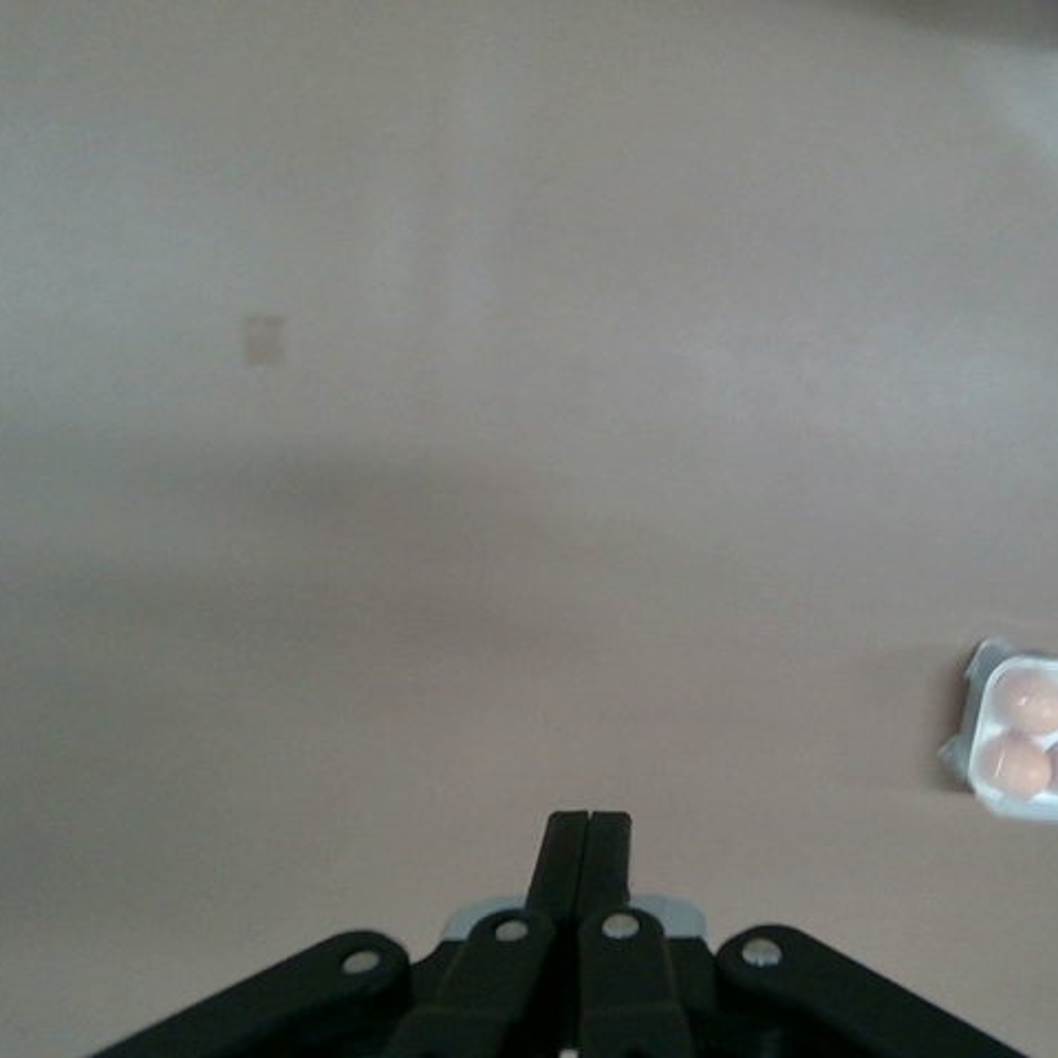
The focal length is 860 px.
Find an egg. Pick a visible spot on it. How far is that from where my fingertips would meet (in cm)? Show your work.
Where the fingertips would meet: pixel (590, 862), depth ≈ 16.4 cm
Egg: pixel (1030, 704), depth ≈ 54.2 cm
Ahead = object depth - fingertip depth = 54.2 - 16.4 = 37.8 cm
Right of the fingertips ≈ 25.6 cm
Down from the fingertips ≈ 4.3 cm
Straight-line distance = sqrt(ahead^2 + right^2 + down^2) = sqrt(37.8^2 + 25.6^2 + 4.3^2) = 45.9 cm
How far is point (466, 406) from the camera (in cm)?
52.8
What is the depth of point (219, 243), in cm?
50.0
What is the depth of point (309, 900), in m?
0.57
